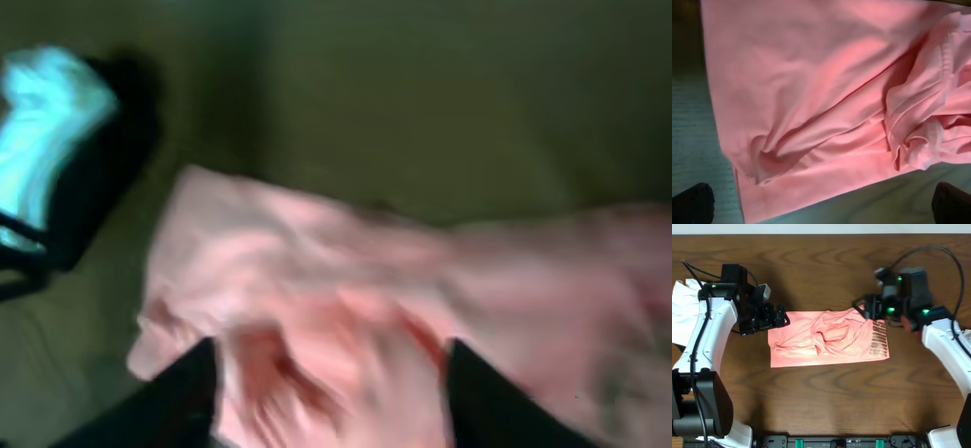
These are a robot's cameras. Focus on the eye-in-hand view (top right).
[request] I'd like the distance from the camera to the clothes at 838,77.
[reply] 18.8 cm
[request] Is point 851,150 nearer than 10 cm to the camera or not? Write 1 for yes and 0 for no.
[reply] 0
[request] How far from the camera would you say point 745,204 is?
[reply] 19.3 cm
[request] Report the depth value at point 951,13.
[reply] 20.4 cm
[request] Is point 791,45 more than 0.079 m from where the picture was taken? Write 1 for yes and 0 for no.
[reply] 1
